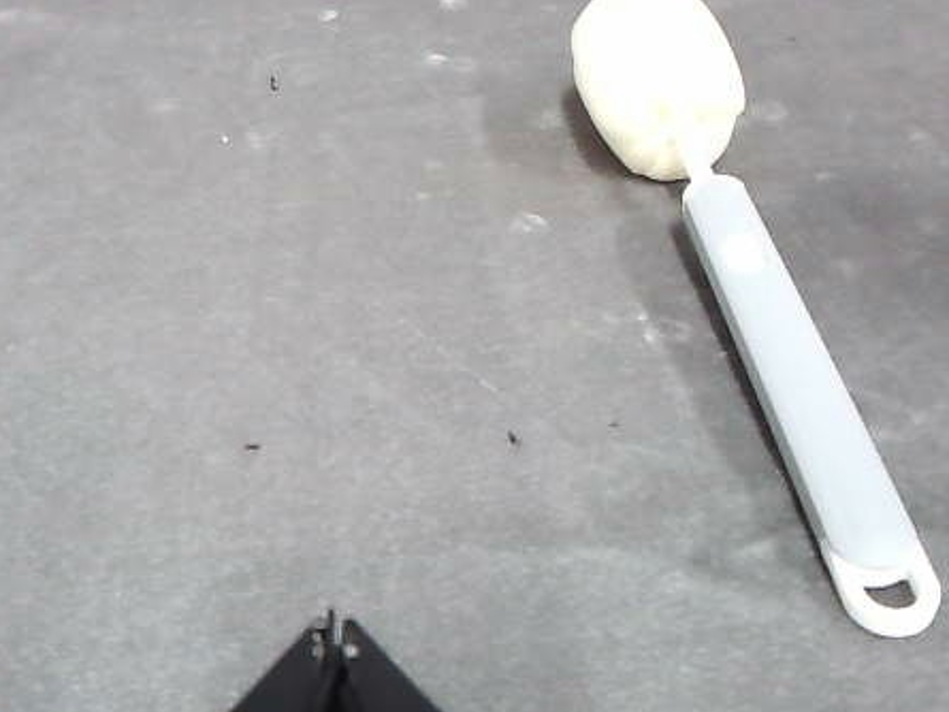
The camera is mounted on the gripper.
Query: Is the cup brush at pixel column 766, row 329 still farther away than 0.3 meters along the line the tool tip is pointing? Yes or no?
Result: no
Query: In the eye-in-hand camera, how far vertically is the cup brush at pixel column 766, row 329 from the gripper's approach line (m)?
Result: 0.013 meters up
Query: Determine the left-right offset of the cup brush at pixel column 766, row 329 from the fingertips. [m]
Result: 0.117 meters to the right
